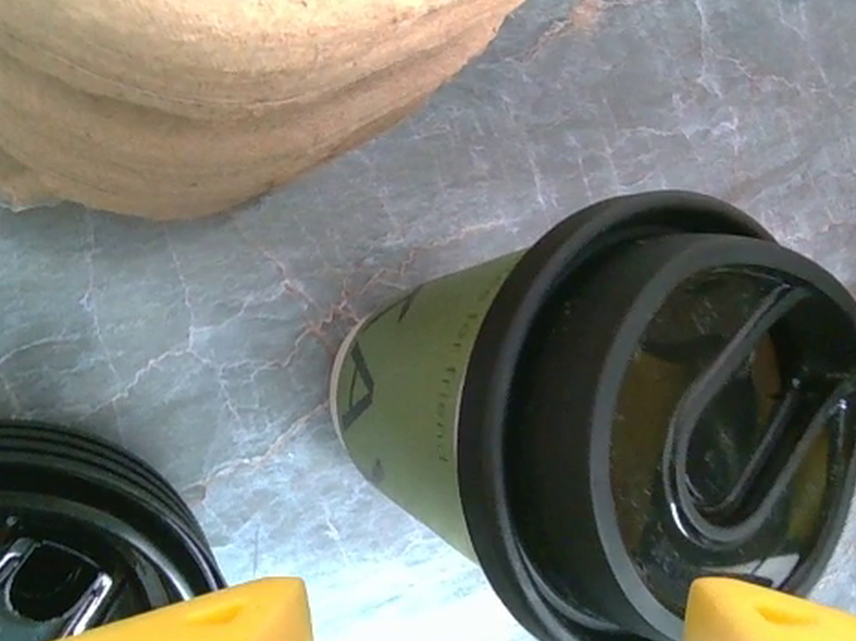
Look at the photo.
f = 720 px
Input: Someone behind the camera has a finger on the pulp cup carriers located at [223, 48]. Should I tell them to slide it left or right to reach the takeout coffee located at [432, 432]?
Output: right
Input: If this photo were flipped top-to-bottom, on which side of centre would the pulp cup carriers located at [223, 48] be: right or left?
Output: left
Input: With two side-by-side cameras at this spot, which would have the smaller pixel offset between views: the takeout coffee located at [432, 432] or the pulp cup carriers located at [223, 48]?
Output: the takeout coffee
